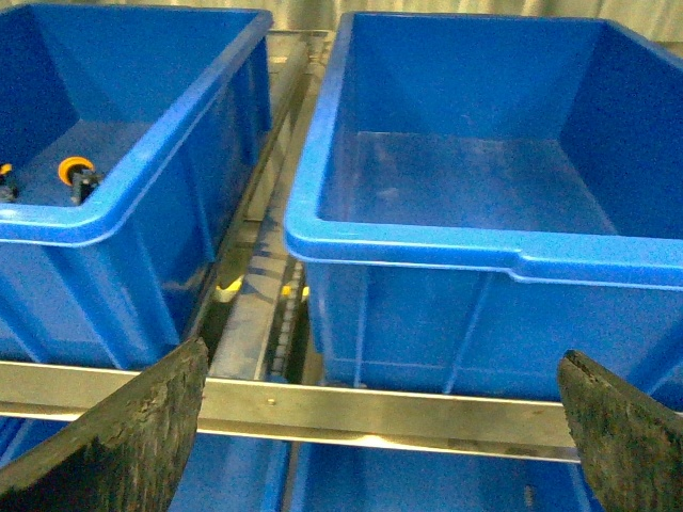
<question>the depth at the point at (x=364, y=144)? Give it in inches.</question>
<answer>Looks like 26 in.</answer>
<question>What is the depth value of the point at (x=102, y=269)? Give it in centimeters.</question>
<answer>Close to 25 cm.</answer>
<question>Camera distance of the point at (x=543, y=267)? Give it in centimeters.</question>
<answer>Looks like 20 cm.</answer>
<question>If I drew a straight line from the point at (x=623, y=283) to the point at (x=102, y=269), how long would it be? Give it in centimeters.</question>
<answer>They're about 28 cm apart.</answer>
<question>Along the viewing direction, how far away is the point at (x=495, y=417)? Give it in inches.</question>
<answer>Looks like 12 in.</answer>
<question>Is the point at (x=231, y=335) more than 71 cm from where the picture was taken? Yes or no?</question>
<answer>no</answer>
